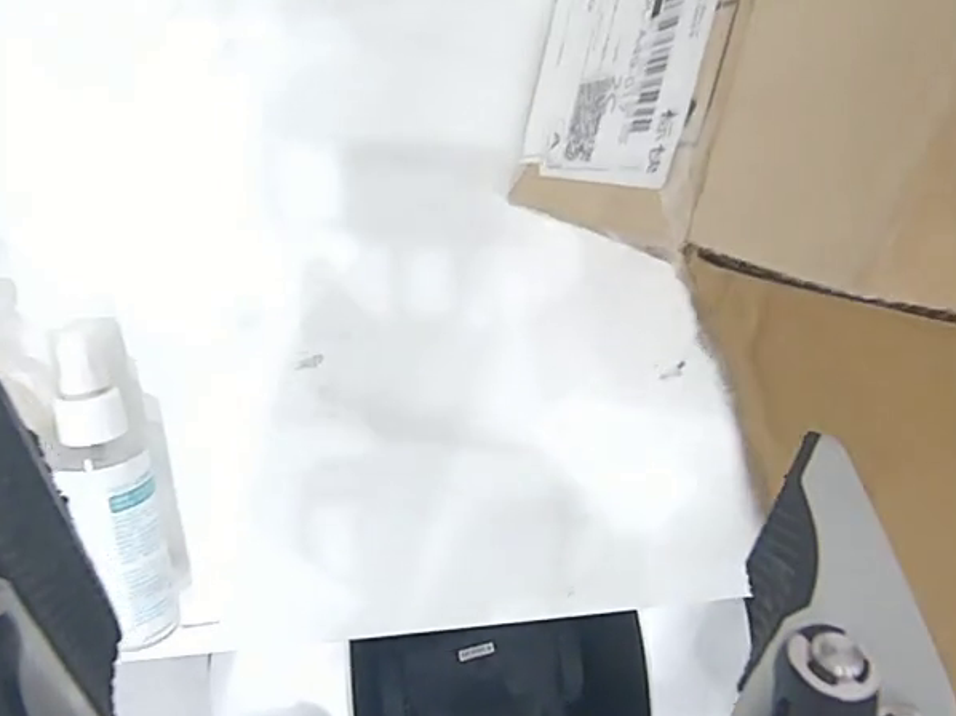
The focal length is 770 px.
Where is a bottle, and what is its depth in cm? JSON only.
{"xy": [103, 469], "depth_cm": 30.6}
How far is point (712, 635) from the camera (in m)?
0.79
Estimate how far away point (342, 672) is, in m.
0.74
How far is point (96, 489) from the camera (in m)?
0.31
